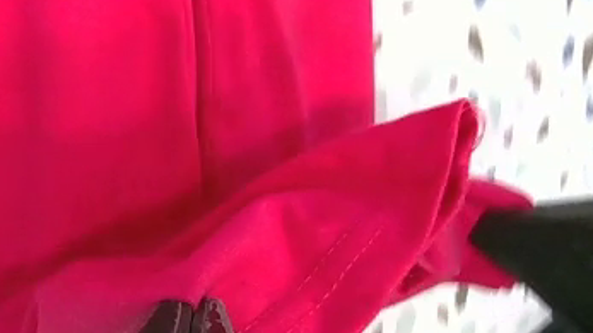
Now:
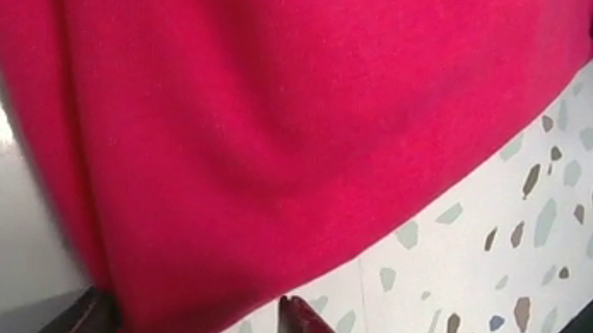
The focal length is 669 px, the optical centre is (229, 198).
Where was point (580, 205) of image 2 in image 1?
[442, 308]
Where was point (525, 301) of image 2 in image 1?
out of view
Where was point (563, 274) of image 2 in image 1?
out of view
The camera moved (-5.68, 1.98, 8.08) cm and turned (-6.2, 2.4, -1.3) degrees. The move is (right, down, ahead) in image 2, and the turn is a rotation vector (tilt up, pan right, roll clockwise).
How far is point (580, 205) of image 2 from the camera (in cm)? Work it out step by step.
Same point in image 1: (442, 308)
Lens distortion: small
Without the rotation = (442, 308) rotated by (6.2, -2.4, 1.3) degrees = (407, 238)
Shift in x = 407 - 580 = -173 px
Pixels from centre = 407 - 229 = 178 px
Depth = (focal length * move right - pixels from centre * move ahead) / shift = (669 * (-5.68) - 178 * 8.08) / (-173) = (-3799.92 - 1438.24) / (-173) = -5238.16 / (-173) = 30.3 cm
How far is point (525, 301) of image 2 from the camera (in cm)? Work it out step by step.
Same point in image 1: out of view, so can't triangulate
Depth: about 28.8 cm
